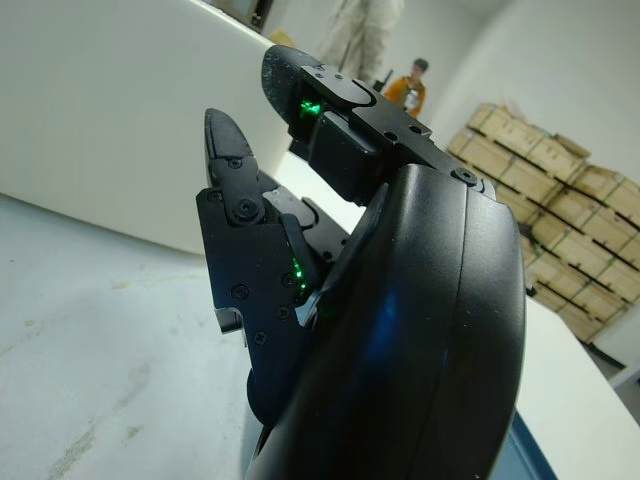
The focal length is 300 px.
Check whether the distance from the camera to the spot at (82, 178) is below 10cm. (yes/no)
no
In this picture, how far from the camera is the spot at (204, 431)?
about 14.8cm
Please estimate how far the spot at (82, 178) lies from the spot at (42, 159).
about 2.3cm
